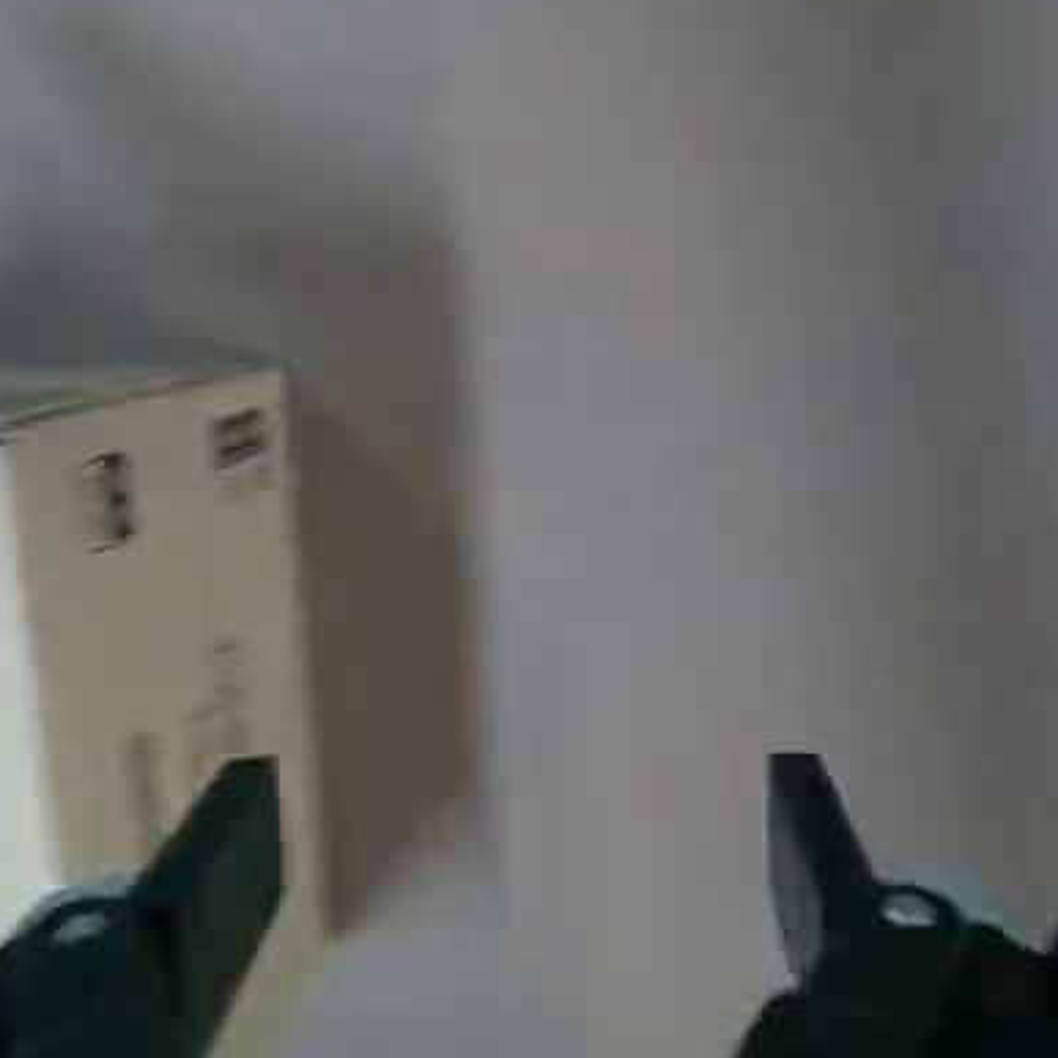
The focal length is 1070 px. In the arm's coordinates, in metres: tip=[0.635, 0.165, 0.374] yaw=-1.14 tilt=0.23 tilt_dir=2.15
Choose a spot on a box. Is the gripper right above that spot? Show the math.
Box: at (4, 593)
Spot straight below the gripper: (745, 408)
Offset right in the picture ≈ -0.248 m
Offset up in the picture ≈ -0.044 m
Picture right, in the arm's axes = (cos(yaw), sin(yaw)) = (cos(-1.14), sin(-1.14)) = (0.418, -0.909)
Picture up, in the arm's axes = (-sin(yaw), cos(yaw)) = (0.909, 0.418)
Move = offset right × picture right + offset up × picture up = -0.248 × (0.418, -0.909) + (-0.044) × (0.909, 0.418) = (-0.144, 0.207) m
Goal = tip + move = (0.635, 0.165) + (-0.144, 0.207) = (0.491, 0.372) m
Distance to move = √((-0.144)² + 0.207²) = 0.252 m
Lined up (within 0.02 m)? 0.252 ≥ 0.02, so no
